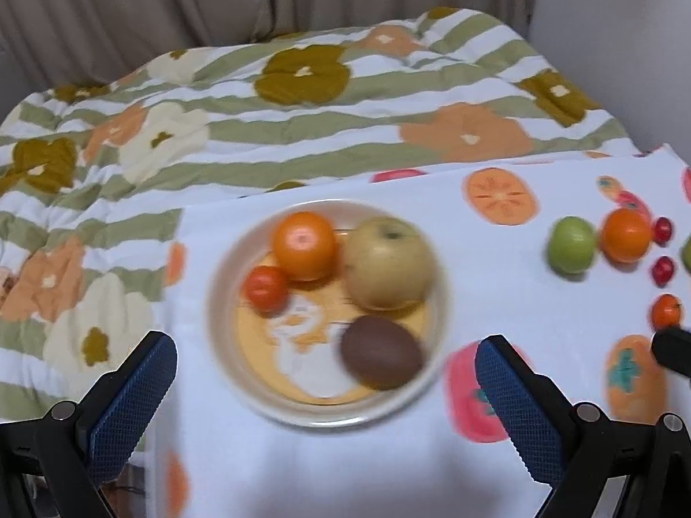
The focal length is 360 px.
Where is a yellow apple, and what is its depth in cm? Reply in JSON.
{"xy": [390, 263], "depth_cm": 24.2}
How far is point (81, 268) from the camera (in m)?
0.592
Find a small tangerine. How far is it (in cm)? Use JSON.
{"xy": [266, 289], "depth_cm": 27.0}
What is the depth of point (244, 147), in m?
0.743
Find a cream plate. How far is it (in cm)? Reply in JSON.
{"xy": [226, 342], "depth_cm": 26.3}
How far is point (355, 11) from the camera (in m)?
1.131
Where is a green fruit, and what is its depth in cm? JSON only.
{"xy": [571, 244], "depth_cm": 25.6}
